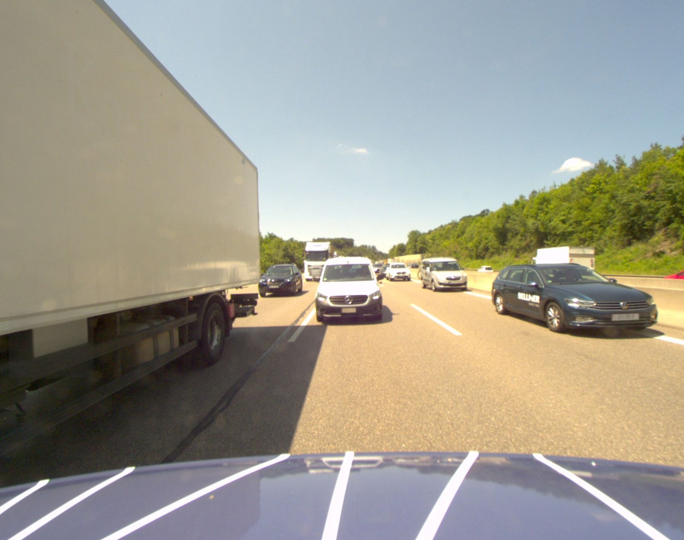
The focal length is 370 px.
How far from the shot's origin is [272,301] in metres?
17.6

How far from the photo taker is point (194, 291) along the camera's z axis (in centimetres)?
512

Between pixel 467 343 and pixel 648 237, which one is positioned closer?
pixel 467 343

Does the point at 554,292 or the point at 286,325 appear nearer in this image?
the point at 554,292

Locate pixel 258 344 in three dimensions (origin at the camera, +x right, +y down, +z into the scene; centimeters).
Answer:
(-181, 162, 798)

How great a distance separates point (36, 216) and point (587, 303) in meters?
8.46

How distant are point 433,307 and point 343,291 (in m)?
4.72

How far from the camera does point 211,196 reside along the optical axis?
19.4ft

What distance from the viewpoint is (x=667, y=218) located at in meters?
43.1

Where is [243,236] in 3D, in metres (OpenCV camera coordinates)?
(-2.03, -0.69, 7.63)

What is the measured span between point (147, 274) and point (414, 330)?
646 centimetres

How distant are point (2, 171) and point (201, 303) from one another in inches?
127

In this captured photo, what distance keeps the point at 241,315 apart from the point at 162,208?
183 inches

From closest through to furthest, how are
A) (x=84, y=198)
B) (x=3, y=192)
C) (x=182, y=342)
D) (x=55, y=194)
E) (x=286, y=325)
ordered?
(x=3, y=192), (x=55, y=194), (x=84, y=198), (x=182, y=342), (x=286, y=325)

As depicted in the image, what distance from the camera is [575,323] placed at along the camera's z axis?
7251 mm

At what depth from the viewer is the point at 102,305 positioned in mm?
3228

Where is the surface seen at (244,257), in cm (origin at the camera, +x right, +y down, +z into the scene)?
(-202, -24, 763)

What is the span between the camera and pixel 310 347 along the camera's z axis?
24.7 feet

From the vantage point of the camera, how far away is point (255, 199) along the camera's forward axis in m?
8.73

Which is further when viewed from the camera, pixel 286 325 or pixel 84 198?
pixel 286 325

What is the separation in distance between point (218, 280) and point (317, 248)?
3088cm

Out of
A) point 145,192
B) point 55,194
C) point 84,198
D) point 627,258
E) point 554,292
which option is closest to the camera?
point 55,194

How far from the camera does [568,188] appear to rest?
214 ft
